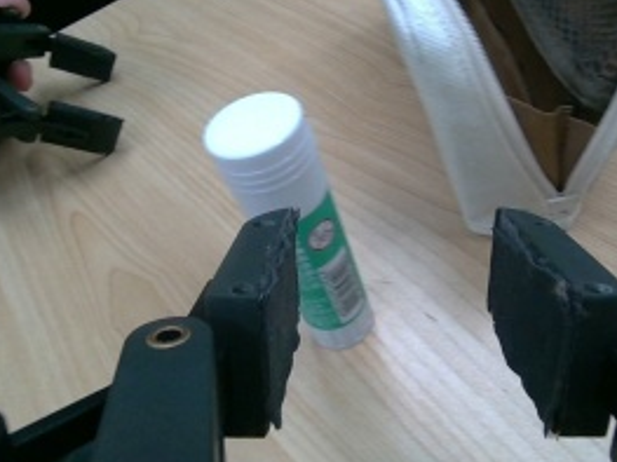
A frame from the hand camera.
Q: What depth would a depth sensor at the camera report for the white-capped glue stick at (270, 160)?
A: Approx. 121 millimetres
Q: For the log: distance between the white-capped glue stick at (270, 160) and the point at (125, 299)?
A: Approx. 144 millimetres
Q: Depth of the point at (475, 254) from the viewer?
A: Approx. 196 millimetres
